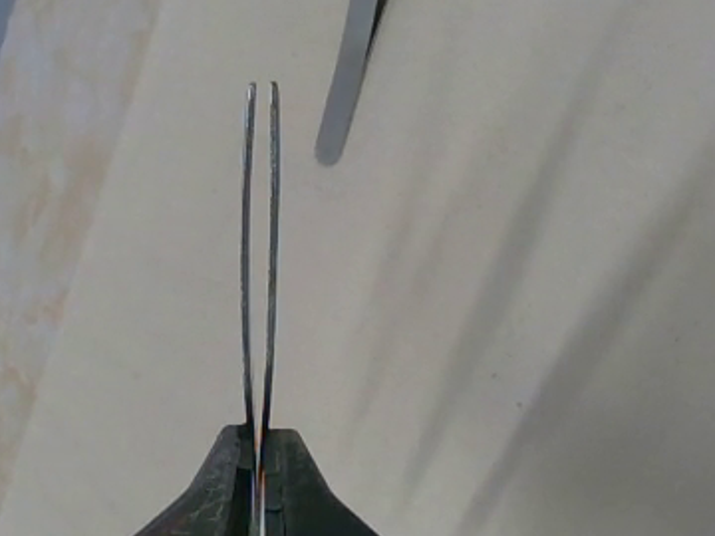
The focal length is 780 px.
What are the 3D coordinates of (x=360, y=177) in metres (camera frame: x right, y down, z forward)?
(0.000, -0.024, 0.213)

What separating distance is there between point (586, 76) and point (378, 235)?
0.204 feet

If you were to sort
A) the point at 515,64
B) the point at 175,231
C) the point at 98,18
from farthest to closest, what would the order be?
the point at 98,18 > the point at 175,231 > the point at 515,64

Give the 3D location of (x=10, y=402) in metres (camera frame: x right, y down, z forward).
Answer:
(-0.151, 0.058, 0.324)

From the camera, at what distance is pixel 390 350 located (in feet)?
0.651

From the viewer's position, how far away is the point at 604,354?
165mm

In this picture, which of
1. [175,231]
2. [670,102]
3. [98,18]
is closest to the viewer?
[670,102]

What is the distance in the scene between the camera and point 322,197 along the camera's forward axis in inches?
8.67

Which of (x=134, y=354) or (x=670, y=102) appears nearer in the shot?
(x=670, y=102)

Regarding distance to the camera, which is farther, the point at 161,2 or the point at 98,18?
the point at 98,18

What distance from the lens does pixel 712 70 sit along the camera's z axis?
160 millimetres

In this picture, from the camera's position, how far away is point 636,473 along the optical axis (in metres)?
0.157

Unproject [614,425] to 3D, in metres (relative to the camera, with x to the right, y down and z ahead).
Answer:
(0.052, 0.032, 0.161)

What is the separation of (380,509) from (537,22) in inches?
4.78

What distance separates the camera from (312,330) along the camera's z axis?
0.216 m

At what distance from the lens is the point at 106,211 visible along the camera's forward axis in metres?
0.290

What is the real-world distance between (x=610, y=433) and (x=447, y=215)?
0.210ft

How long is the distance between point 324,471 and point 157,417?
75mm

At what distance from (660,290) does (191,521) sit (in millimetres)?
109

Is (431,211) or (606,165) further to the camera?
(431,211)

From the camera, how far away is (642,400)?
6.24 inches

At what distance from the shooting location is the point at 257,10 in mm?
249

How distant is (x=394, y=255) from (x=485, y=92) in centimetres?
4.5
